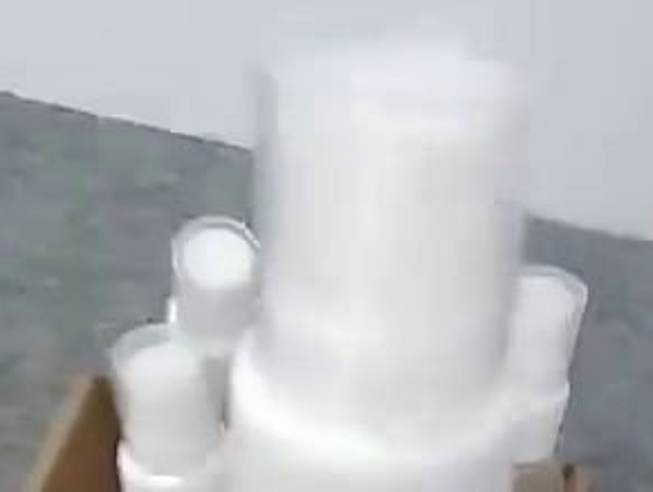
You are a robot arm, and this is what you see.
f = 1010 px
At what distance from the camera does the spot at pixel (158, 299) appear? Use metres.
Answer:
0.475 m
Which of these two is further from the camera: the upright capped bottle @ (375, 394), the spot at pixel (57, 293)?
Answer:
the spot at pixel (57, 293)
Work out which of the spot at pixel (544, 380) and the spot at pixel (167, 133) is closer to the camera.
Answer:
the spot at pixel (544, 380)
Say how far the upright capped bottle @ (375, 394) is from the spot at pixel (167, 133). Use metres.
Answer:
0.499 m
what is distance of the spot at pixel (371, 490) to the camera
Use metres.
Answer:
0.091 m
